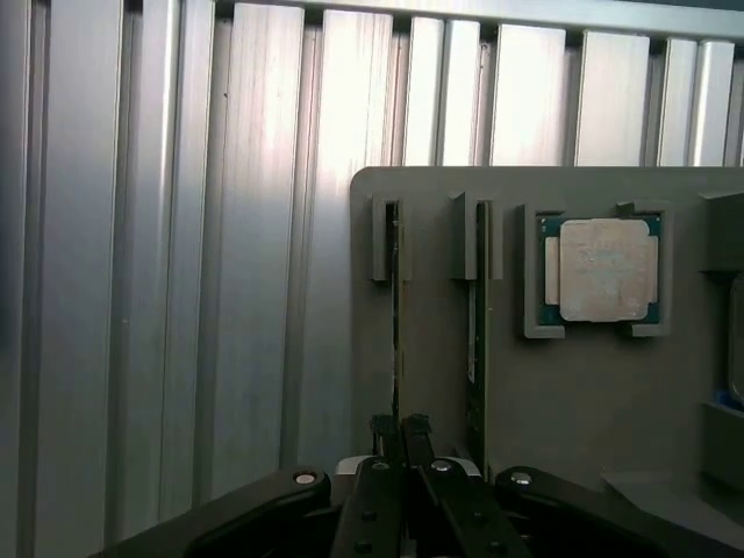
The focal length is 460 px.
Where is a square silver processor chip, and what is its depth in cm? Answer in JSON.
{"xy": [608, 270], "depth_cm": 19.2}
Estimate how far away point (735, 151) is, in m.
0.214
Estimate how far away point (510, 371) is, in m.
0.204
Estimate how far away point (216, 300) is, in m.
0.208
